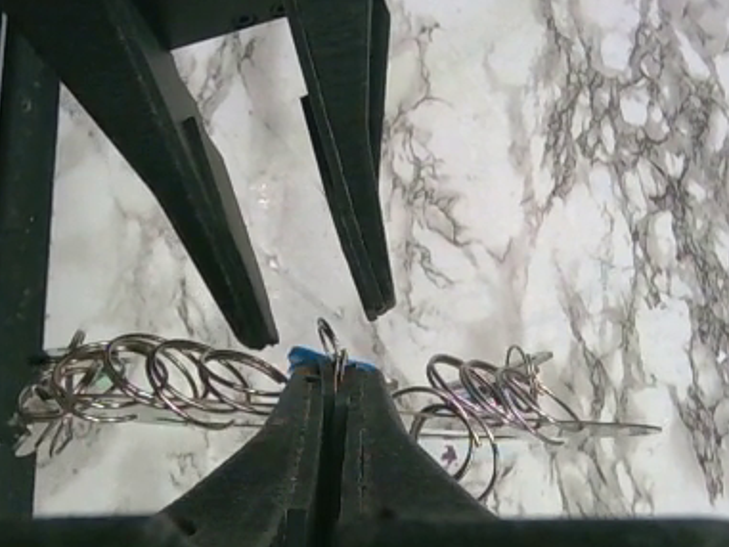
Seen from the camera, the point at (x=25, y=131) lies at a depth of 16in.
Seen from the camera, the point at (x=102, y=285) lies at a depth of 15in.
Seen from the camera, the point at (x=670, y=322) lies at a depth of 18in.
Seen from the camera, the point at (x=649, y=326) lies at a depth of 18in.
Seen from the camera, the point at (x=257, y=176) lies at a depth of 17in.
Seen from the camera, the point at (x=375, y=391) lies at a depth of 5in.
